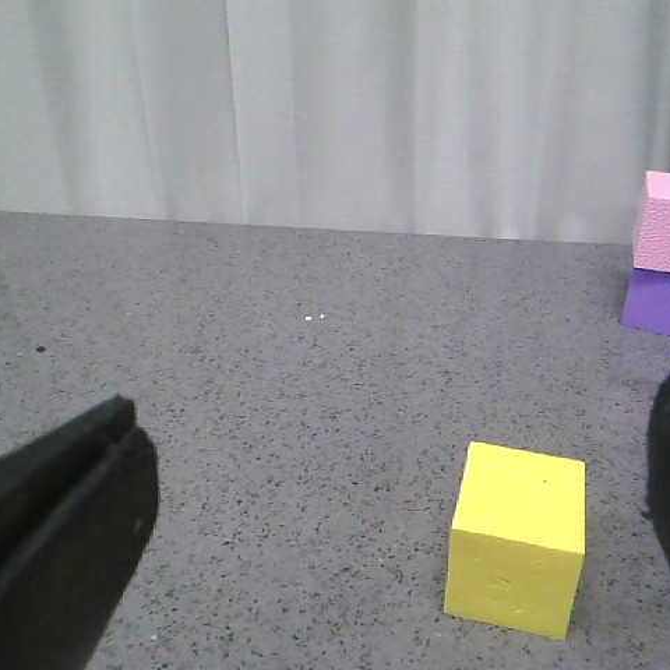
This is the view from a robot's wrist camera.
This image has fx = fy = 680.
With the gripper camera fixed, should the purple foam cube at (665, 303) be shifted right or left to centre it horizontally?
left

What horizontal direction, left or right, takes the purple foam cube at (665, 303) to the yellow foam cube at (519, 519) in this picture?
left

Does the yellow foam cube at (519, 519) come in narrower than 130 mm?
yep

Can you tell whether the purple foam cube at (665, 303) is farther from the camera or closer to it than the yellow foam cube at (519, 519)?
farther

Considering only the vertical axis of the image, is the purple foam cube at (665, 303) down or up from the yellow foam cube at (519, 519)?
up

